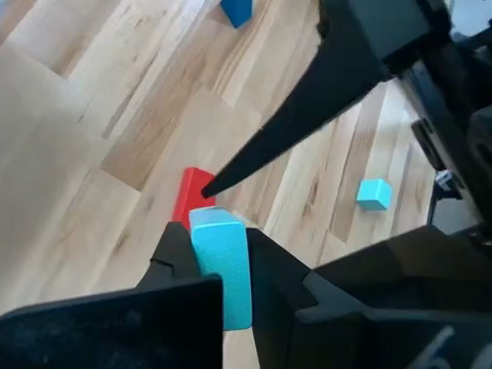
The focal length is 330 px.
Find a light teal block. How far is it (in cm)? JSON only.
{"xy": [374, 191], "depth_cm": 41.7}
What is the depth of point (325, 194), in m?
0.397
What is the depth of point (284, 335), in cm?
6.7
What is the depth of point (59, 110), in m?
0.239
